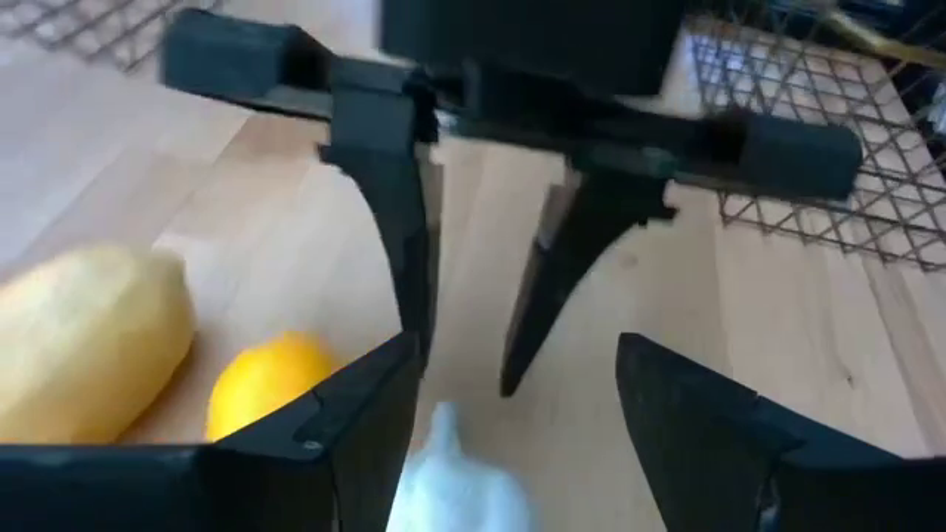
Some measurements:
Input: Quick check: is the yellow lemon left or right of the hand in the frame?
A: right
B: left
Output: B: left
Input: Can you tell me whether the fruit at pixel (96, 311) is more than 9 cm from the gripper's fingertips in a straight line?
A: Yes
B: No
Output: A: Yes
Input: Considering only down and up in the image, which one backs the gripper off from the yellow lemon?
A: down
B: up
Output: B: up
